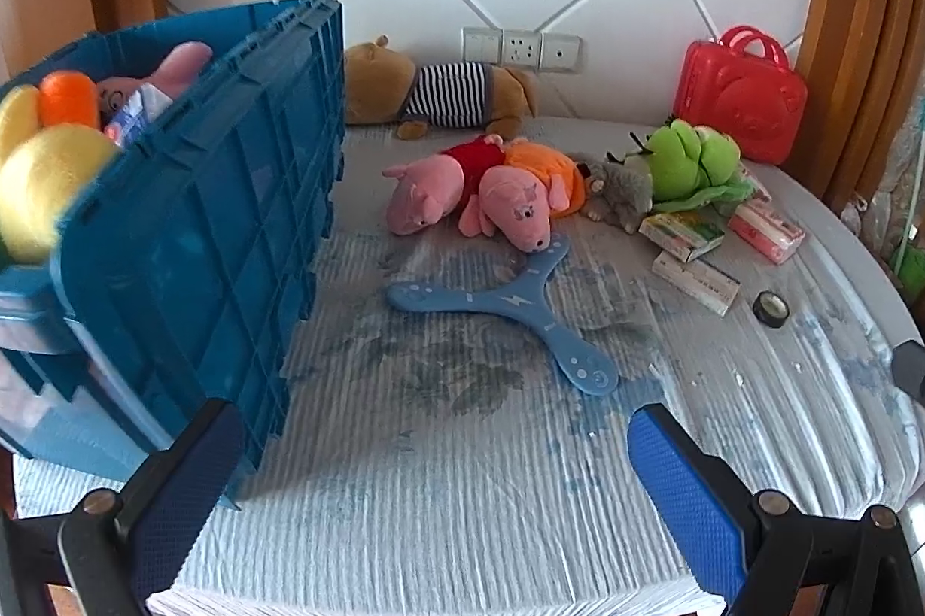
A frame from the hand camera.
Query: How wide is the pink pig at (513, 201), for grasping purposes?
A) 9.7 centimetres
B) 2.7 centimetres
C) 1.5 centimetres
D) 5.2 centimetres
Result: A
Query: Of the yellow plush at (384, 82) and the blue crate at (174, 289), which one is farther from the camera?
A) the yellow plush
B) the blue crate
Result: A
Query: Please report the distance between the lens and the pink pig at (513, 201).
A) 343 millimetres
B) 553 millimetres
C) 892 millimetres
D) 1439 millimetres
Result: B
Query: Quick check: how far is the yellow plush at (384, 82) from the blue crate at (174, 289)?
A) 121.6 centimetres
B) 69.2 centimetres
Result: B
